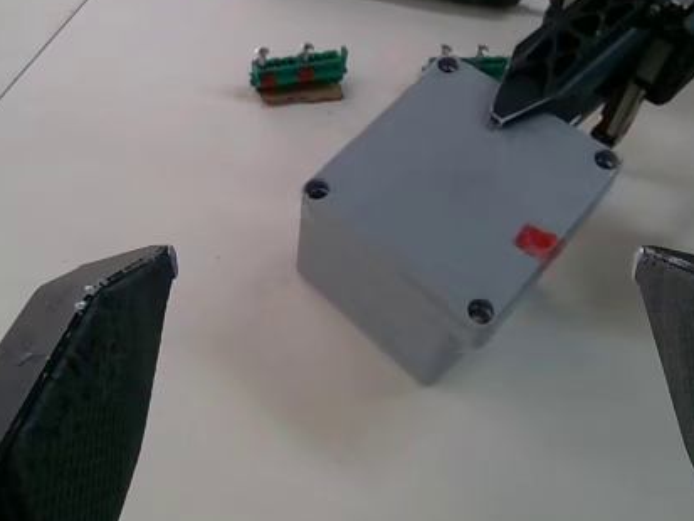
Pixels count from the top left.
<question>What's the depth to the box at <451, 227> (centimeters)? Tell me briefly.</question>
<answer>It's about 19.8 centimetres away.</answer>
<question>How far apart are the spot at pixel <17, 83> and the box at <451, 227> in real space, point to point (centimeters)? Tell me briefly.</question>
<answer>roughly 22.8 centimetres</answer>
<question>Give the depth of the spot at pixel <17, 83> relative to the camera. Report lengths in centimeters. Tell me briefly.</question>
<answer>It's about 30.6 centimetres away.</answer>
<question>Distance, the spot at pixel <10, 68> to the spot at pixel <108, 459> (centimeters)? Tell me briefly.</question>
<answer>Somewhere around 29.6 centimetres.</answer>
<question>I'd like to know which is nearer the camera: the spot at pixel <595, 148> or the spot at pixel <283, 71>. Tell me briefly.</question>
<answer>The nearer one is the spot at pixel <595, 148>.</answer>
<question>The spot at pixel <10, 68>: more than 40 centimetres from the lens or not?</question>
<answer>no</answer>
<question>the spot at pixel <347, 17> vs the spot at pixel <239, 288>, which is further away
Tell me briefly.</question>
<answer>That's the spot at pixel <347, 17>.</answer>
